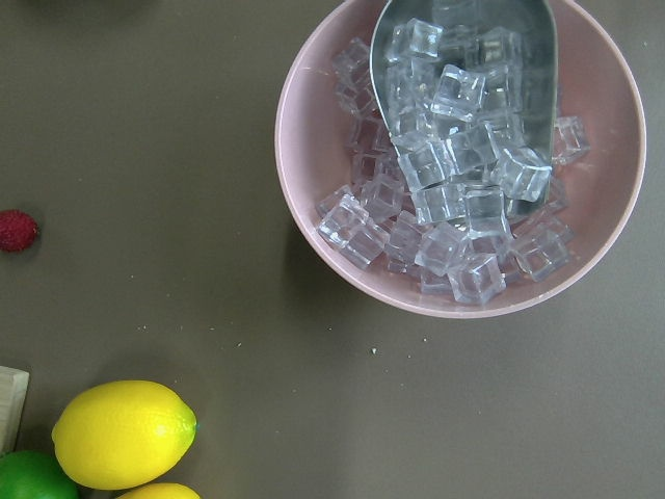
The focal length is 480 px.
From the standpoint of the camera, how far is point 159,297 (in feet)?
1.192

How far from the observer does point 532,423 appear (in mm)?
335

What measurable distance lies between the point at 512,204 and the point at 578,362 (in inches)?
5.61

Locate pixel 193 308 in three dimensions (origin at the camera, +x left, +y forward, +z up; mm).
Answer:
(105, 361, -45)

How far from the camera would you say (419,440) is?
339 millimetres

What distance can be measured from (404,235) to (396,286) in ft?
0.107

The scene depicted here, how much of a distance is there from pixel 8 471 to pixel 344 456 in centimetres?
22.3

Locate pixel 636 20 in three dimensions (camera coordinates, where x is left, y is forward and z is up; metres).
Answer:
(-0.228, 0.360, 0.172)

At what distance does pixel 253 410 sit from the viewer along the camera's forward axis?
350 millimetres

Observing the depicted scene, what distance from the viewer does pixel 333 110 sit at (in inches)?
12.87

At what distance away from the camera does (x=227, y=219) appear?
36.6 cm

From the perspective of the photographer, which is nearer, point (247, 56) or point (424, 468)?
point (424, 468)

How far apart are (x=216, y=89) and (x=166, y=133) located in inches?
2.05

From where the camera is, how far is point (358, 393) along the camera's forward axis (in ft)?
1.134

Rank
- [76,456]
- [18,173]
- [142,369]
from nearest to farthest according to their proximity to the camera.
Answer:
[76,456], [142,369], [18,173]

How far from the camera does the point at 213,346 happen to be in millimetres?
357

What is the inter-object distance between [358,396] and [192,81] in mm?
273

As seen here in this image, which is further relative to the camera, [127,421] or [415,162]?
[127,421]

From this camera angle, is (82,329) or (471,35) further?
(82,329)

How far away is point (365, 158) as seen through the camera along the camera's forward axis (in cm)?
33.5

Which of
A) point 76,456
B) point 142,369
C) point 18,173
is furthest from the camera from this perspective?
point 18,173

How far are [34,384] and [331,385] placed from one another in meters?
0.226

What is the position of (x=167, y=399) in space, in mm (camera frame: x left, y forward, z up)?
(110, 318, -101)
